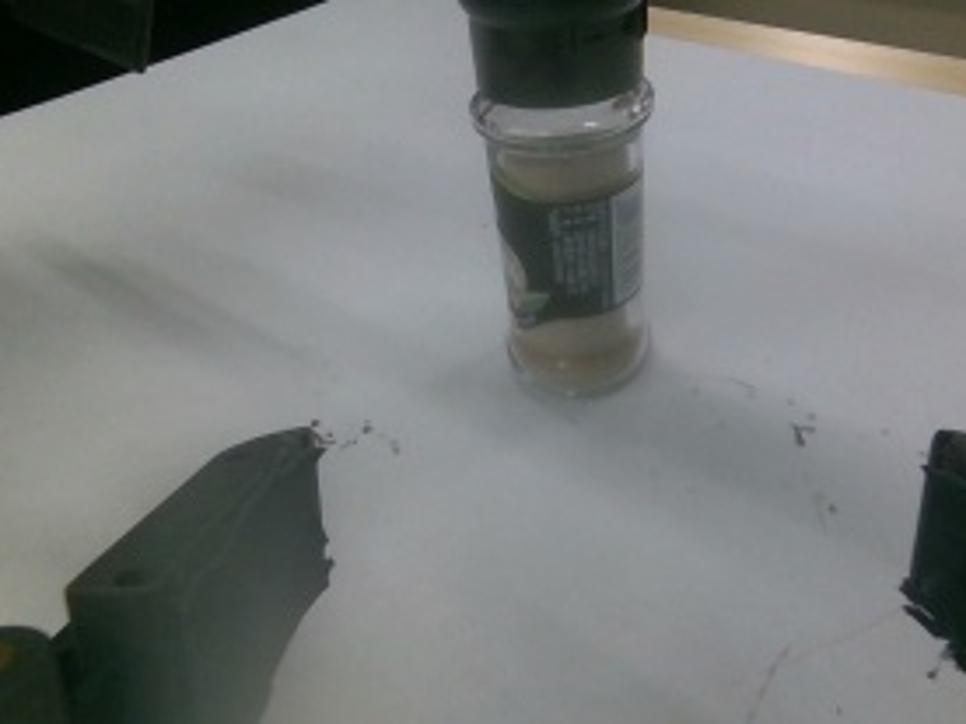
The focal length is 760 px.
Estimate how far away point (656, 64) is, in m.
0.39
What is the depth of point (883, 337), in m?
0.22
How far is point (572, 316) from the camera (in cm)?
19.5
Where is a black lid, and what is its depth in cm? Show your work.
Position in the image: (558, 47)
Edges: (474, 54), (638, 54)
Apparent size = 638 − 474 = 164 px
Actual size ≈ 3.4 cm
Depth = focal length × actual size / apparent size = 760 × 3.4 / 164 = 15.8 cm
